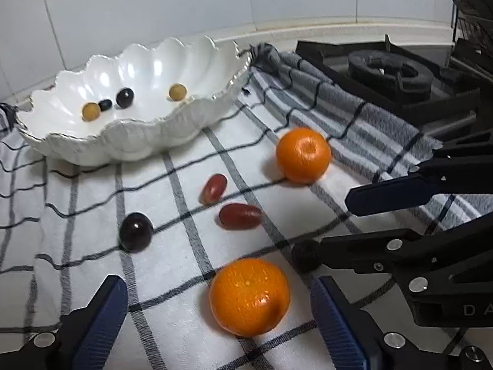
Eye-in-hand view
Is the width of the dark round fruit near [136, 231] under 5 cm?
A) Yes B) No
A

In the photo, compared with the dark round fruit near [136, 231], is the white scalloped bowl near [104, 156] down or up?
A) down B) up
B

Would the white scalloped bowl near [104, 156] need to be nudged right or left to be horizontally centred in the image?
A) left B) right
B

